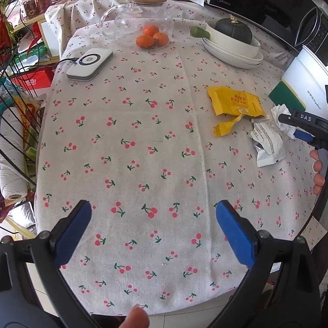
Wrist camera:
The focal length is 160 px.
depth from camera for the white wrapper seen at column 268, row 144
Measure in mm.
It's roughly 209 mm from the lens.

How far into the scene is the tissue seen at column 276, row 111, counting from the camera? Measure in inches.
Roughly 10.0 in.

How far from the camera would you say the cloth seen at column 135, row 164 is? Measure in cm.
Somewhere near 18.3 cm.

